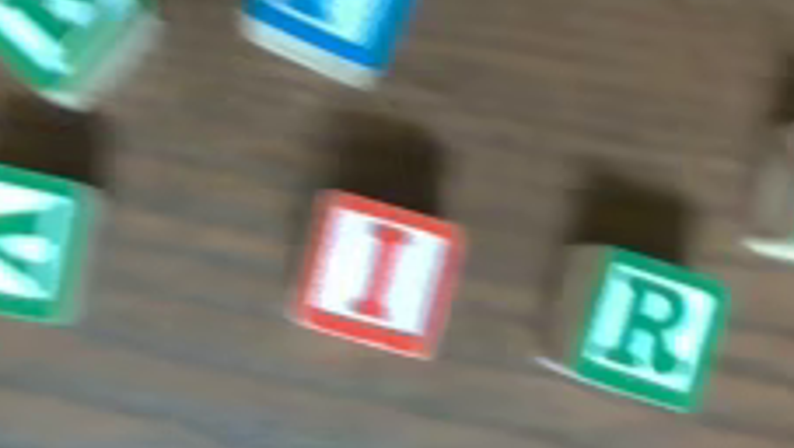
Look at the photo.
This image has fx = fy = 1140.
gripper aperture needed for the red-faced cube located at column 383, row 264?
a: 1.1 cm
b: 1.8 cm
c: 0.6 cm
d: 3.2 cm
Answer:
d: 3.2 cm
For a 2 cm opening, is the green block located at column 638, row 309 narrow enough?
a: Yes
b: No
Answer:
b: No
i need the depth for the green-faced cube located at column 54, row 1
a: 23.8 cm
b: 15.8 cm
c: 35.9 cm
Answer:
a: 23.8 cm
